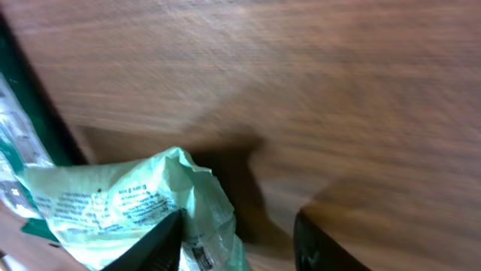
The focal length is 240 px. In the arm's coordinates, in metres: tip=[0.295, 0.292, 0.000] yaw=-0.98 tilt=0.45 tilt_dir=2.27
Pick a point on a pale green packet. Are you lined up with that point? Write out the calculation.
Pale green packet: pixel (102, 203)
Spot straight below the gripper: (250, 204)
Offset right in the image ≈ -0.060 m
Offset up in the image ≈ -0.002 m
Image right, in the arm's axes = (cos(yaw), sin(yaw)) = (cos(-0.98), sin(-0.98)) = (0.557, -0.830)
Image up, in the arm's axes = (-sin(yaw), cos(yaw)) = (0.830, 0.557)
Move = offset right × image right + offset up × image up = -0.060 × (0.557, -0.830) + (-0.002) × (0.830, 0.557) = (-0.035, 0.049) m
Goal = tip + move = (0.295, 0.292) + (-0.035, 0.049) = (0.260, 0.341) m
Length of the move = √((-0.035)² + 0.049²) = 0.060 m
Lined up (within 0.02 m)? 0.060 ≥ 0.02, so no
